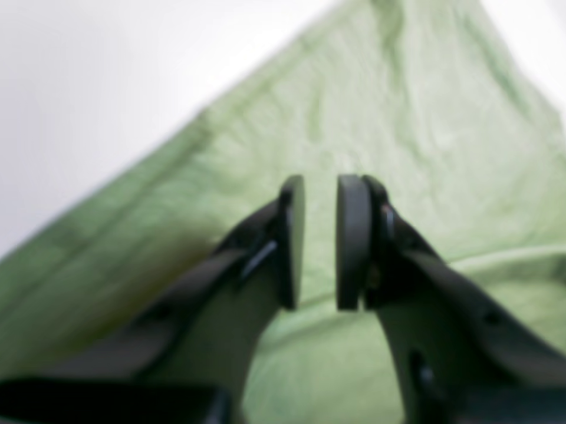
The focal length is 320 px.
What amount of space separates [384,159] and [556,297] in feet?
0.665

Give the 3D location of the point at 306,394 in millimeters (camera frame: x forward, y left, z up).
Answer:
(169, -13, -98)

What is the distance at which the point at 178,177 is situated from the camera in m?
0.168

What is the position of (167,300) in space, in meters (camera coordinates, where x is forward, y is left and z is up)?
(0.069, 0.023, -0.018)

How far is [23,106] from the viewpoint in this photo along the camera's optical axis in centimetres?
15.3

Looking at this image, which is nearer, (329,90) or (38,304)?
(38,304)

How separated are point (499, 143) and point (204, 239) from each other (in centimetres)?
24.7

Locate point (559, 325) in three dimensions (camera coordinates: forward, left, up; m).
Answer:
(0.242, -0.235, -0.097)

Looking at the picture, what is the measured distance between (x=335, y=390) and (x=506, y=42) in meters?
0.331

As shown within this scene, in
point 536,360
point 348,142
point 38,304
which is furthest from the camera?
point 348,142

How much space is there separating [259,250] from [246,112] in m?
0.119

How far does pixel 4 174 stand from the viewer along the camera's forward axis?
0.481 ft

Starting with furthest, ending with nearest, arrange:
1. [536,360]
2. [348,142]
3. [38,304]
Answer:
[348,142], [38,304], [536,360]

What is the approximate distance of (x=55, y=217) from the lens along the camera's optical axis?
0.149 metres

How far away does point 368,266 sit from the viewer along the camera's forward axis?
95 mm

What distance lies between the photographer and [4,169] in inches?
5.79

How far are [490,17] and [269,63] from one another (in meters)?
0.232

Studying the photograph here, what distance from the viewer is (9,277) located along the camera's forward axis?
141 millimetres

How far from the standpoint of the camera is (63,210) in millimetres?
151

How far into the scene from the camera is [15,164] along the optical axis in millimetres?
148

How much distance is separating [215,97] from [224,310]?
0.453ft

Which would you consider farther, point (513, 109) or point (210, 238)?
point (513, 109)
